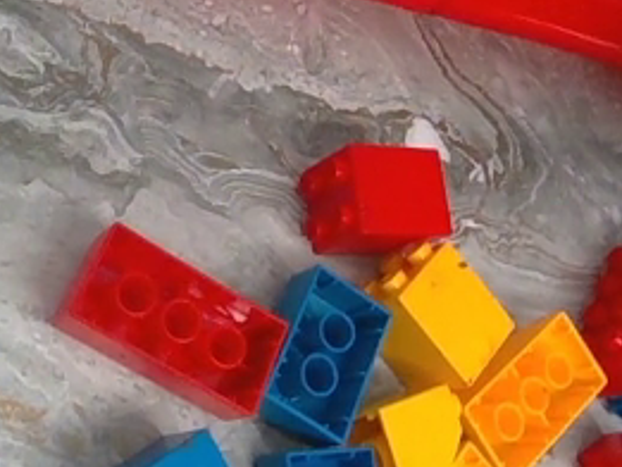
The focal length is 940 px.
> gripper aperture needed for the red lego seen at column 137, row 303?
3.4 centimeters
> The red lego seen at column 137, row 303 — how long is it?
6.6 centimeters
